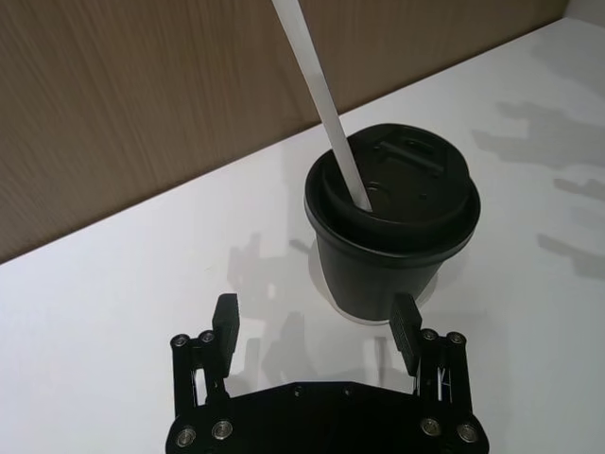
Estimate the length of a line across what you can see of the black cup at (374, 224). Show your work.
Actual size: about 8.3 cm
Opposite edges: (319, 248), (473, 183)
Apparent size = sqrt((473 - 319)^2 + (248 - 183)^2) = 167 px
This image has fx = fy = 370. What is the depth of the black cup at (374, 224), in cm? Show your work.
Distance from the camera = focal length * actual size / apparent size = 370 * 8.3 / 167 = 18.4 cm
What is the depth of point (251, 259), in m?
0.286
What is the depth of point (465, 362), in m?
0.146
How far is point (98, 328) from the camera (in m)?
0.246
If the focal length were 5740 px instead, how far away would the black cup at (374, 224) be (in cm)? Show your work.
Distance from the camera = focal length * actual size / apparent size = 5740 * 8.3 / 167 = 285.3 cm
